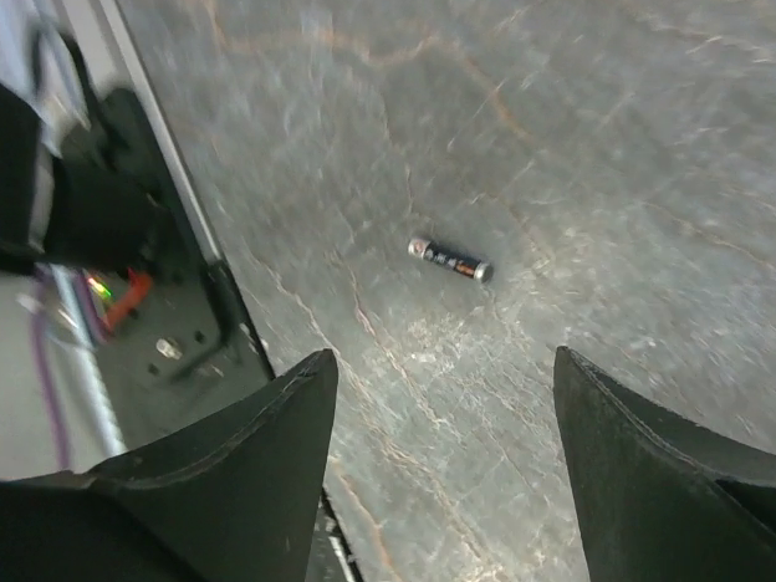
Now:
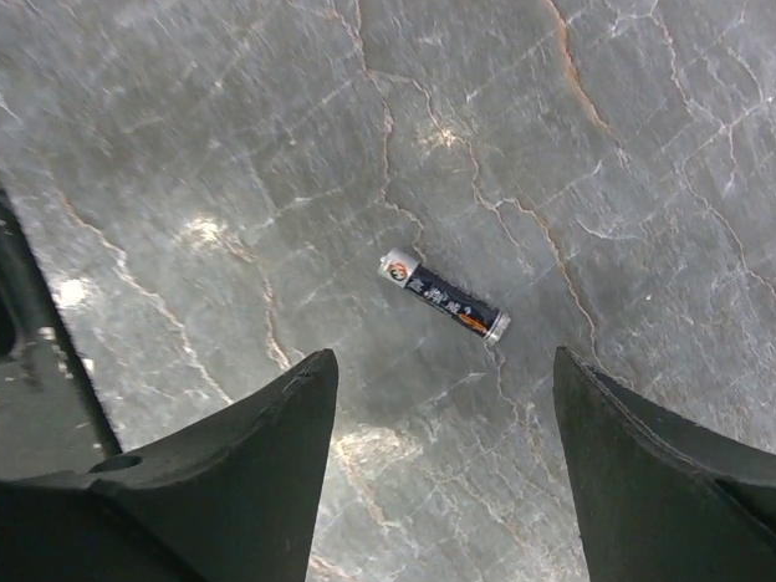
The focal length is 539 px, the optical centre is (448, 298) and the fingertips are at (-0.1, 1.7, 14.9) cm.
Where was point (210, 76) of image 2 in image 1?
[315, 170]
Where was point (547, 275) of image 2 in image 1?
[512, 234]
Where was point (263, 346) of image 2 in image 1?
[353, 314]
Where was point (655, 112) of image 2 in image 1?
[559, 122]
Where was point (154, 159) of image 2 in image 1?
[291, 220]
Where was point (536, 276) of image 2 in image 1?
[505, 236]
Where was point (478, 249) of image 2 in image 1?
[467, 228]
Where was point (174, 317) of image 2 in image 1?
[306, 307]
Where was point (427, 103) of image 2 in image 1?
[427, 154]
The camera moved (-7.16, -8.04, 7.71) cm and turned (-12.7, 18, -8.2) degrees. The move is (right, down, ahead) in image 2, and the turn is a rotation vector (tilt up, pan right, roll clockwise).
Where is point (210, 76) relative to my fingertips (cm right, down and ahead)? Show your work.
Same point in image 1: (315, 170)
Lens distortion: small
With the camera's turn undone = (315, 170) rotated by (12.7, -18, 8.2) degrees = (125, -33)
Parallax in y = -33 − 76 = -109 px
Pixels from centre = -33 − 298 = -331 px
Depth = (focal length × move down − pixels from centre × move ahead) / parallax = (539 × (-8.04) − (-331) × 7.71) / (-109) = (-4333.56 − (-2552.01)) / (-109) = -1781.55 / (-109) = 16.3 cm
Right of the camera = (x − centre x) × depth / focal length = (210 − 448) × 16.3 / 539 = -7.2 cm
Down from the camera = (y − centre y) × depth / focal length = (76 − 298) × 16.3 / 539 = -6.7 cm
From the fingertips = (right, down, depth) − fingertips = (-7.2, -6.7, 16.3) − (-0.1, 1.7, 14.9) = (-7.1, -8.4, 1.4) cm
Between the fingers? no
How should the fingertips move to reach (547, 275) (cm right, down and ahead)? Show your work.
Same point in image 1: (512, 234)
Lens distortion: small
With the camera's turn undone = (512, 234) rotated by (12.7, -18, 8.2) degrees = (358, 104)
Parallax in x = 358 − 547 = -189 px
Pixels from centre = 358 − 448 = -90 px
Depth = (focal length × move right − pixels from centre × move ahead) / parallax = (539 × (-7.16) − (-90) × 7.71) / (-189) = (-3859.24 − (-693.9)) / (-189) = -3165.34 / (-189) = 16.7 cm
Right of the camera = (x − centre x) × depth / focal length = (547 − 448) × 16.7 / 539 = 3.1 cm
Down from the camera = (y − centre y) × depth / focal length = (275 − 298) × 16.7 / 539 = -0.7 cm
From the fingertips = (right, down, depth) − fingertips = (3.1, -0.7, 16.7) − (-0.1, 1.7, 14.9) = (3.2, -2.4, 1.8) cm
Between the fingers? no
